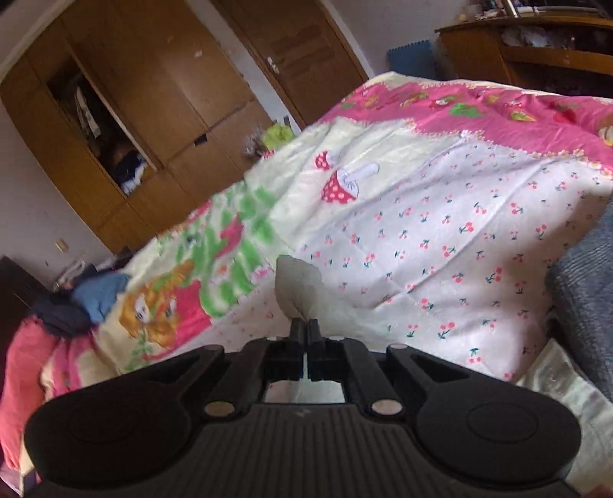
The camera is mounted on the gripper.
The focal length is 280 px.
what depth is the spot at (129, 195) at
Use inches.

It's about 73.4in away.

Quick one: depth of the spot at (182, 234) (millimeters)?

I'd say 897mm.

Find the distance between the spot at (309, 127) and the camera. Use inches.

38.8in or so.

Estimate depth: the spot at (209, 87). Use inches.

Maybe 65.8in.

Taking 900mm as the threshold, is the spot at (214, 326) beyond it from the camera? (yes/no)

no

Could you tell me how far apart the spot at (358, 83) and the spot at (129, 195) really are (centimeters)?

Roughly 234.3cm.

